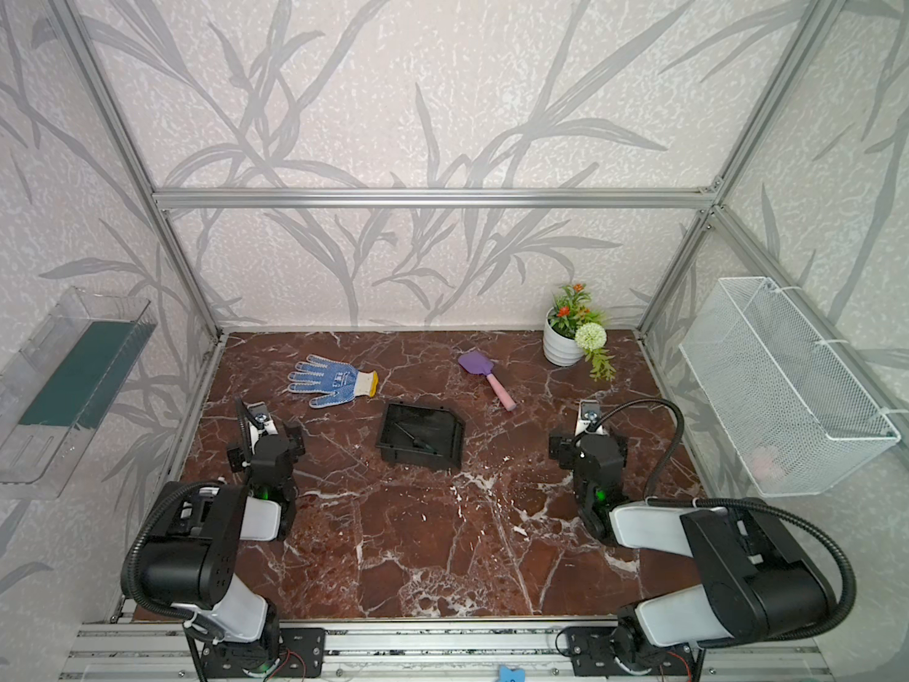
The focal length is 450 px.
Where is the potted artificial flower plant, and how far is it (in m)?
(576, 331), 1.037 m
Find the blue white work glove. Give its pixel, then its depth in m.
(335, 383), 1.117 m
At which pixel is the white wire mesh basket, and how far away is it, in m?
(802, 421), 0.636 m
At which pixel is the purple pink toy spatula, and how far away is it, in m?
(472, 360), 1.169 m
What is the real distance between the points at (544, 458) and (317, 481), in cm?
49.5
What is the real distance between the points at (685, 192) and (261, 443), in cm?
99.6
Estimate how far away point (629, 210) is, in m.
1.020
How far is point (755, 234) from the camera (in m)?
0.894
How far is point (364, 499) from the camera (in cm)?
93.4
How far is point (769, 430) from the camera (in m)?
0.812
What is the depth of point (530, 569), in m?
0.843
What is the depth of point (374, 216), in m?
1.023
